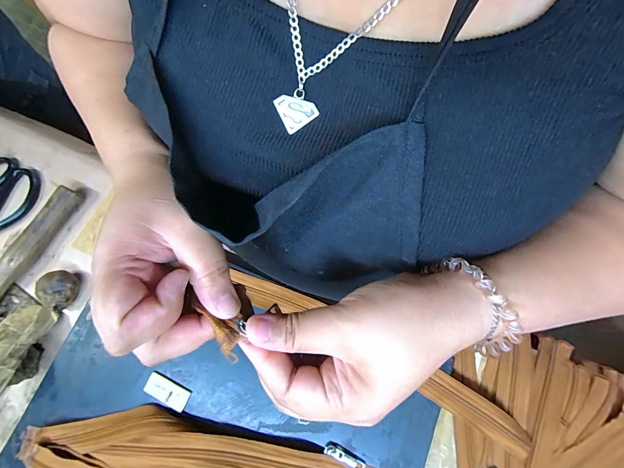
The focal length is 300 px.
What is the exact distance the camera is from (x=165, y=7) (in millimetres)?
153

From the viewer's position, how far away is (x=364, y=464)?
29.8cm

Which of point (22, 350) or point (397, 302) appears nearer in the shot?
point (397, 302)

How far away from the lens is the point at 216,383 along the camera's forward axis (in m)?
0.323

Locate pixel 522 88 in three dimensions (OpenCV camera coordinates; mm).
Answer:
(88, -61, 125)

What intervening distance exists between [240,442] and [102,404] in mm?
158

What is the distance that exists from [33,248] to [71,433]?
0.222m

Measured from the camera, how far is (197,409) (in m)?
0.317

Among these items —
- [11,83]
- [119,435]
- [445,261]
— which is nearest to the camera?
[445,261]

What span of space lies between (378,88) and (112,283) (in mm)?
158

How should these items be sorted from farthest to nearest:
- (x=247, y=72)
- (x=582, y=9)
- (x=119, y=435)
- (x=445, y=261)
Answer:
(x=119, y=435), (x=445, y=261), (x=247, y=72), (x=582, y=9)

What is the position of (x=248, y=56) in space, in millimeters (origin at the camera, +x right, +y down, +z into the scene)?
(-33, -93, 155)

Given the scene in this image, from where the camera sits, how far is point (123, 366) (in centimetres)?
33.4

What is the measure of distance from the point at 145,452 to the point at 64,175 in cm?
37.1

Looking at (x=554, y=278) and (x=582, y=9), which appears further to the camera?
(x=554, y=278)

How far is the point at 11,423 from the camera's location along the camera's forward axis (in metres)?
0.340

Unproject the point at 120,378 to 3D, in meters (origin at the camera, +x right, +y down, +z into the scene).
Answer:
(-0.210, 0.159, 0.330)

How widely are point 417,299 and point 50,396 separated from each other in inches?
15.93

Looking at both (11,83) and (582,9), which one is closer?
(582,9)

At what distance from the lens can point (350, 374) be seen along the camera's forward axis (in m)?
0.159

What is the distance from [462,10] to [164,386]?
0.387 m

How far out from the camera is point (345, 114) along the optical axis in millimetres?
156

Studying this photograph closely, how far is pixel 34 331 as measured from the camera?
13.28 inches
